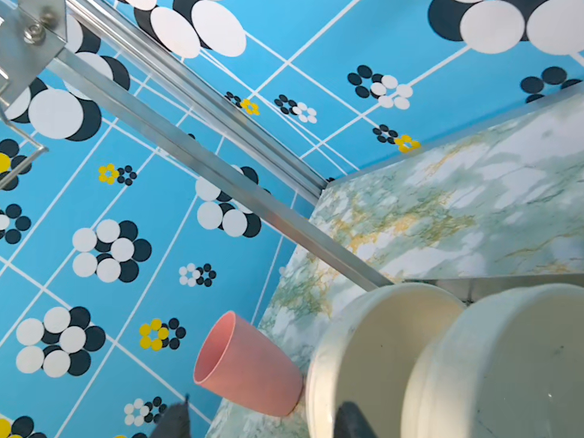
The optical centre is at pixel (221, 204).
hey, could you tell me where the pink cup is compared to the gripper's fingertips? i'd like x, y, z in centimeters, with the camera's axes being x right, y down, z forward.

(-0.4, 11.5, 32.3)

